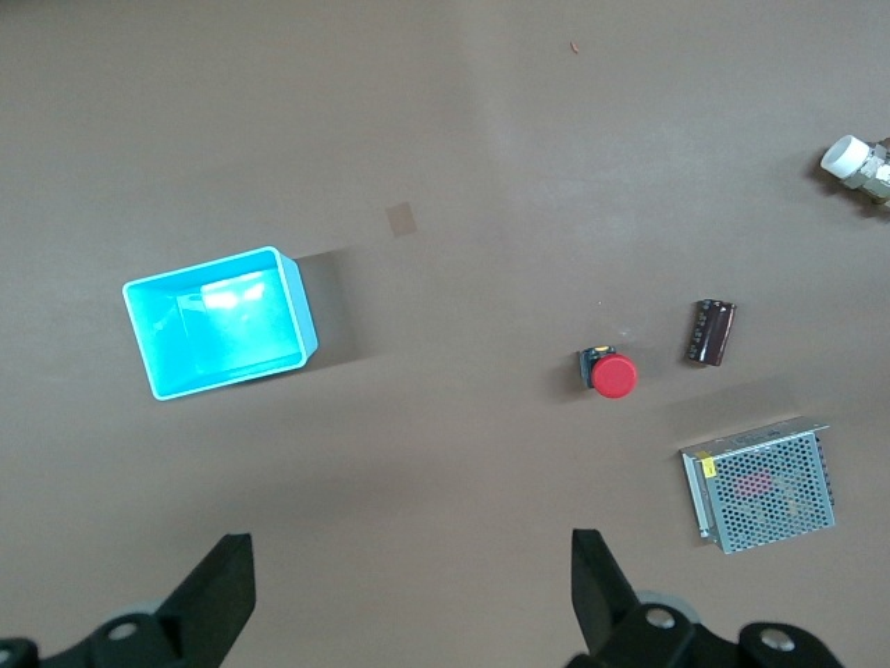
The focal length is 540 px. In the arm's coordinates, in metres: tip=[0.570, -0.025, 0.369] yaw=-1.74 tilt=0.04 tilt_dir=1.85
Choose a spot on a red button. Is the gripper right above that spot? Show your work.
Red button: pixel (616, 369)
Going straight down, the gripper lands at: (453, 362)
Error right in the image ≈ 0.142 m
Error up in the image ≈ 0.002 m
Image right, in the arm's axes = (cos(yaw), sin(yaw)) = (cos(-1.74), sin(-1.74)) = (-0.168, -0.986)
Image up, in the arm's axes = (-sin(yaw), cos(yaw)) = (0.986, -0.168)
Move = error right · image right + error up · image up = 0.142 · (-0.168, -0.986) + 0.002 · (0.986, -0.168) = (-0.022, -0.140) m
Target = tip + move = (0.570, -0.025) + (-0.022, -0.140) = (0.548, -0.165) m
Length of the move = √((-0.022)² + (-0.140)²) = 0.142 m
Lined up (within 0.02 m)? 0.142 ≥ 0.02, so no
